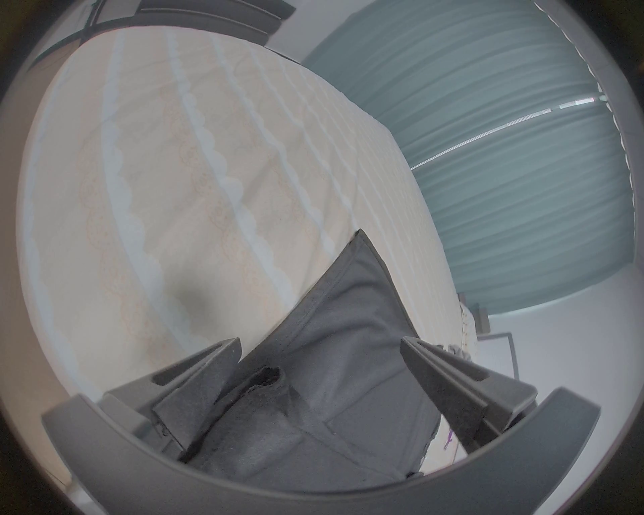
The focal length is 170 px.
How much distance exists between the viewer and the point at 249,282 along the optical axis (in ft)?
0.39

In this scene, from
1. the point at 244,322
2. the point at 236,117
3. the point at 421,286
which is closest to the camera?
the point at 244,322

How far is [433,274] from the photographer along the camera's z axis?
57.9cm

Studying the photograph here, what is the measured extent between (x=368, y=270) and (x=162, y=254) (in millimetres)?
211

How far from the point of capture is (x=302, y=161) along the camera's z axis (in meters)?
0.20

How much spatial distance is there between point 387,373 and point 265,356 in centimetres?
18.9

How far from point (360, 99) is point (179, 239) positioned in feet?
6.11

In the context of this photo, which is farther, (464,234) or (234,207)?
(464,234)

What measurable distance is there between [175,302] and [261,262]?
0.07 meters

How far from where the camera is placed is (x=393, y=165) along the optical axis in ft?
2.02

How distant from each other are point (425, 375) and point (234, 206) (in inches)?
6.32

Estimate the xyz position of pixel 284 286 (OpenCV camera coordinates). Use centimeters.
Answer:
(-3.0, 2.3, 13.9)

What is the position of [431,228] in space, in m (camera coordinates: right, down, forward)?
(0.621, -0.165, 0.872)

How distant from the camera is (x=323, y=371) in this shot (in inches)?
5.41

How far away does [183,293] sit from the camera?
0.09 m

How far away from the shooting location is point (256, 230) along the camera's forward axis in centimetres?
13.3

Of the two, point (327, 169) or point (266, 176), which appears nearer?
point (266, 176)

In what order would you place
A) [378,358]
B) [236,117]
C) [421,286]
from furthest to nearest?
[421,286]
[378,358]
[236,117]

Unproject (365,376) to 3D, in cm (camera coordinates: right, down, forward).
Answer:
(5.1, 13.7, 17.4)

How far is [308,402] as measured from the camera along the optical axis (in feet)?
0.39

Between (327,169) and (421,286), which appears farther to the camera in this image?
(421,286)

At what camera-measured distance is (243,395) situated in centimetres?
8.9

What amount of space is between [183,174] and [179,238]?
5.0 centimetres
